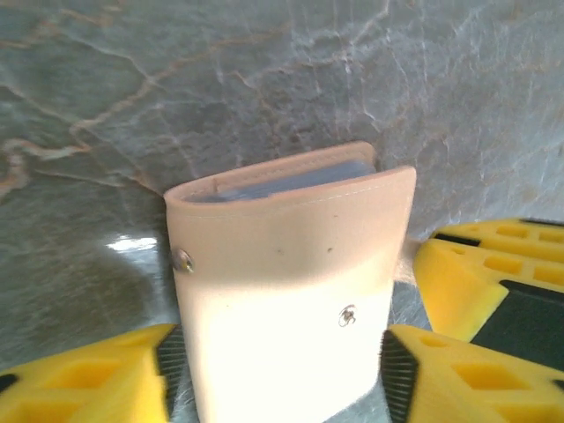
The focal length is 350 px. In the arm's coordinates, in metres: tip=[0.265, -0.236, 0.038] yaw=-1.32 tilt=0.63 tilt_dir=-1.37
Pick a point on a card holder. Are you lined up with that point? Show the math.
Card holder: pixel (285, 269)
Spot straight below the gripper: (262, 319)
Error right in the image ≈ 0.008 m
Error up in the image ≈ 0.015 m
Image right, in the arm's axes = (cos(yaw), sin(yaw)) = (cos(-1.32), sin(-1.32)) = (0.248, -0.969)
Image up, in the arm's axes = (-sin(yaw), cos(yaw)) = (0.969, 0.248)
Move = error right × image right + error up × image up = 0.008 × (0.248, -0.969) + 0.015 × (0.969, 0.248) = (0.017, -0.004) m
Goal = tip + move = (0.265, -0.236) + (0.017, -0.004) = (0.282, -0.240) m
Distance to move = √(0.017² + (-0.004)²) = 0.017 m
Lined up (within 0.02 m)? 0.017 < 0.02, so yes
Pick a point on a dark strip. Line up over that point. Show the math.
Dark strip: pixel (461, 240)
Spot straight below the gripper: (262, 319)
Error right in the image ≈ 0.084 m
Error up in the image ≈ 0.000 m
Image right, in the arm's axes = (cos(yaw), sin(yaw)) = (cos(-1.32), sin(-1.32)) = (0.248, -0.969)
Image up, in the arm's axes = (-sin(yaw), cos(yaw)) = (0.969, 0.248)
Move = error right × image right + error up × image up = 0.084 × (0.248, -0.969) + 0.000 × (0.969, 0.248) = (0.021, -0.081) m
Goal = tip + move = (0.265, -0.236) + (0.021, -0.081) = (0.286, -0.317) m
Distance to move = √(0.021² + (-0.081)²) = 0.084 m
Already lined up (within 0.02 m)? 0.084 ≥ 0.02, so no
